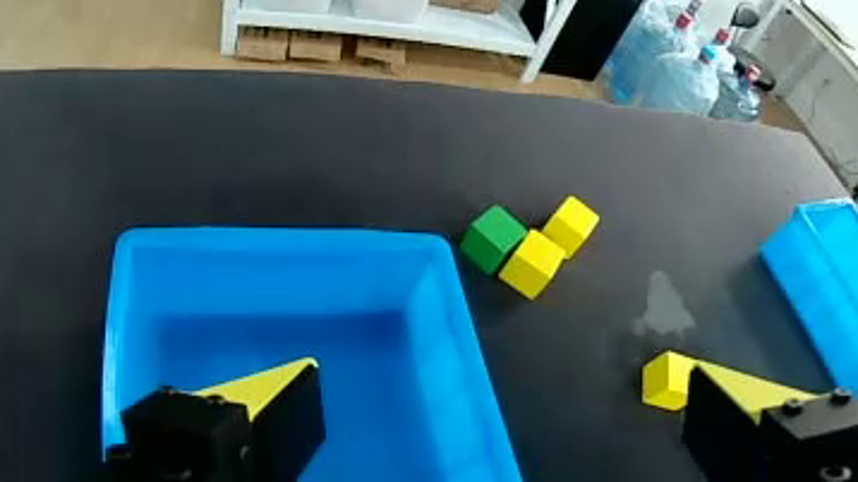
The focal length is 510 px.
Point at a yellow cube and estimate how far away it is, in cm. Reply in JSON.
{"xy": [535, 260], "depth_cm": 33.5}
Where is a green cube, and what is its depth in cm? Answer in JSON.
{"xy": [492, 236], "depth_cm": 33.7}
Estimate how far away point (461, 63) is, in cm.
181.7
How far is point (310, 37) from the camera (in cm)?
152.0
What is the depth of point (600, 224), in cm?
43.0
